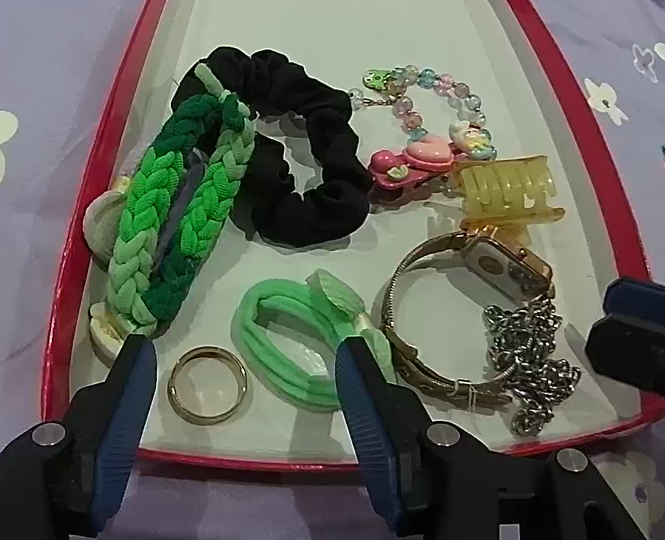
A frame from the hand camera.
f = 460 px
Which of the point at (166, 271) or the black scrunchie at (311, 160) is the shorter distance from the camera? the point at (166, 271)
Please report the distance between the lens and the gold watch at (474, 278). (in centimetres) 16.7cm
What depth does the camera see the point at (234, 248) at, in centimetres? 15.0cm
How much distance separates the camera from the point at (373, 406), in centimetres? 9.2cm
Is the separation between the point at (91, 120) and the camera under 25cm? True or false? true
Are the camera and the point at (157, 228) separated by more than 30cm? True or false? false
